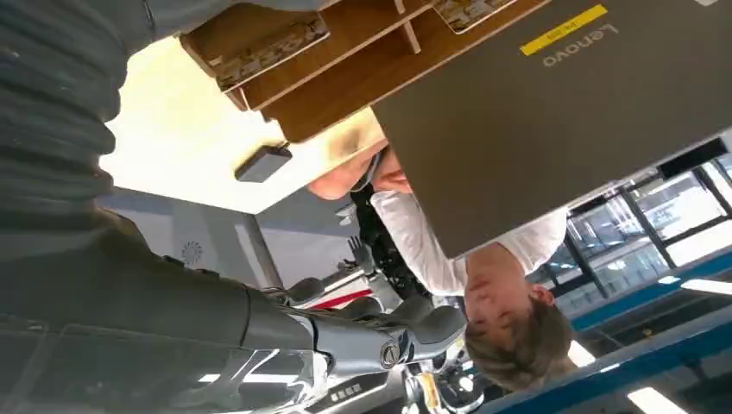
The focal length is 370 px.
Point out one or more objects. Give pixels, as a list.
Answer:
- person [467,260]

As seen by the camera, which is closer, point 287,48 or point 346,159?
point 287,48

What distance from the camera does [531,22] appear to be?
1.088ft

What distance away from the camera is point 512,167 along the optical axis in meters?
0.290

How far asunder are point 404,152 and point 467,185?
6.5 cm

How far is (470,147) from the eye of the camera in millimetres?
308

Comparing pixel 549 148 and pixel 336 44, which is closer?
pixel 336 44

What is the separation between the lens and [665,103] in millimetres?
269

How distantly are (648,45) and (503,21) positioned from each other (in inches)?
6.84

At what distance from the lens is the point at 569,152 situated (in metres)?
0.279

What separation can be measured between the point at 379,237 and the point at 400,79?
2.043 metres

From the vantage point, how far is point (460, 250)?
28.3cm

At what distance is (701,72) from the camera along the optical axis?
26.8 centimetres

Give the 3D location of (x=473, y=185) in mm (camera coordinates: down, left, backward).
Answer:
(-20, -84, -296)

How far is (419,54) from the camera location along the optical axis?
0.222m

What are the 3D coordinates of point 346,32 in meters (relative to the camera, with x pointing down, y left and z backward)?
(-0.097, 0.011, -0.203)

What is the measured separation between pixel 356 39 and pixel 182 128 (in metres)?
0.273

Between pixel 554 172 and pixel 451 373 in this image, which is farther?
pixel 451 373
